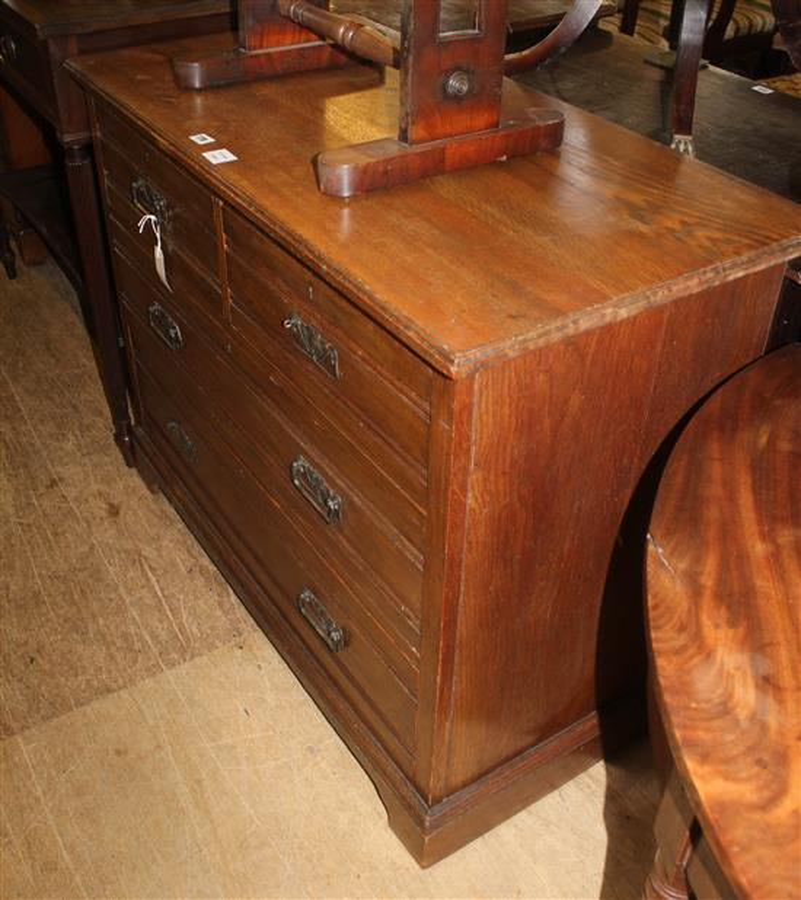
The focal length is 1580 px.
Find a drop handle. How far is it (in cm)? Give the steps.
Location: (313, 345)
Edge pixels: (289, 316), (341, 376)
Span in the image = sqrt((341 - 289)**2 + (376 - 316)**2) = 79 px
Actual span ~ 10.1 cm
Distance = focal length * actual span / span in the image = 1580 * 10.1 / 79 = 202.0 cm
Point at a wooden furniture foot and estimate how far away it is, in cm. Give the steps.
Location: (434, 153)
Edge pixels: (318, 176), (562, 127)
Span in the image = sqrt((562 - 318)**2 + (176 - 127)**2) = 249 px
Actual span ~ 31.7 cm
Distance = focal length * actual span / span in the image = 1580 * 31.7 / 249 = 201.1 cm
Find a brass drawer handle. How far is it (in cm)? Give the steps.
Location: (316, 491)
Edge pixels: (294, 460), (340, 522)
Span in the image = sqrt((340 - 294)**2 + (522 - 460)**2) = 77 px
Actual span ~ 10.3 cm
Distance = focal length * actual span / span in the image = 1580 * 10.3 / 77 = 211.4 cm
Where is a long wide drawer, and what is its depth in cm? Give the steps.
Location: (280, 561)
Edge pixels: (137, 369), (411, 747)
Span in the image = sqrt((411 - 137)**2 + (747 - 369)**2) = 467 px
Actual span ~ 70.6 cm
Distance = focal length * actual span / span in the image = 1580 * 70.6 / 467 = 238.9 cm
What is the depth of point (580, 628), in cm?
214.1
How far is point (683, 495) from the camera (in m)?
1.711
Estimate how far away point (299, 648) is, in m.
2.431
